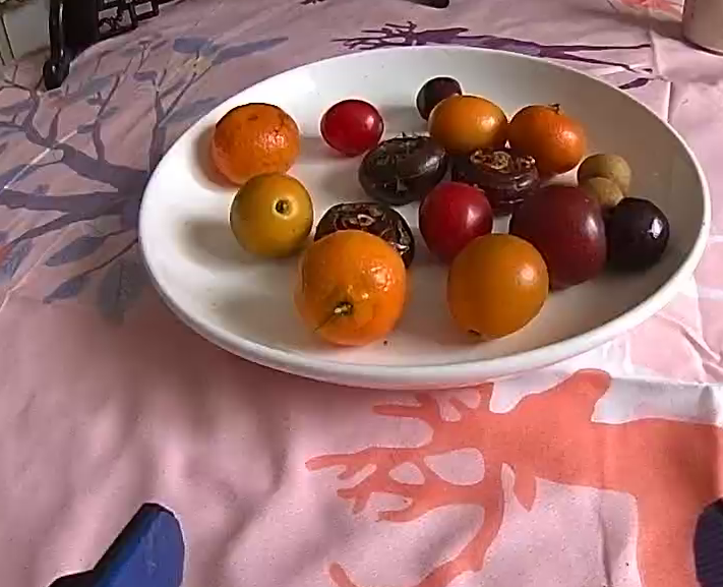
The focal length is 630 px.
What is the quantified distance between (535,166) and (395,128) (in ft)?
0.32

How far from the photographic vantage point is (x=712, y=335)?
223 mm

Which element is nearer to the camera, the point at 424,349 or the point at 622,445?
the point at 622,445

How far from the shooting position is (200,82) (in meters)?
0.45

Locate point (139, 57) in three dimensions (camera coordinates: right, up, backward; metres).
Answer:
(-0.207, 0.215, -0.522)

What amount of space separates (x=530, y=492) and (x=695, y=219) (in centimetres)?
13.3

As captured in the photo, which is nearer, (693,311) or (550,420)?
(550,420)

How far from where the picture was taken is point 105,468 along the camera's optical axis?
215mm

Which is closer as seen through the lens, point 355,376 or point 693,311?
point 355,376

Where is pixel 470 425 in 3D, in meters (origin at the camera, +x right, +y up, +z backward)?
(0.037, -0.045, -0.210)

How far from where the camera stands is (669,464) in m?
0.18

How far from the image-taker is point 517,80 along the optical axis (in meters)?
0.35

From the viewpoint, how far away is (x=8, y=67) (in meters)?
0.58

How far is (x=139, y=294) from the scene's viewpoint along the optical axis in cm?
28.1

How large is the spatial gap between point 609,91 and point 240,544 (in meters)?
0.29

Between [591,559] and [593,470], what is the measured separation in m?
0.03

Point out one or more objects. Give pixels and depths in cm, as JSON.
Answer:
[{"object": "yellow fruit", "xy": [272, 214], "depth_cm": 25.6}, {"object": "white plate", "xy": [676, 156], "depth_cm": 26.6}]

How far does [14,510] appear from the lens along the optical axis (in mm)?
204
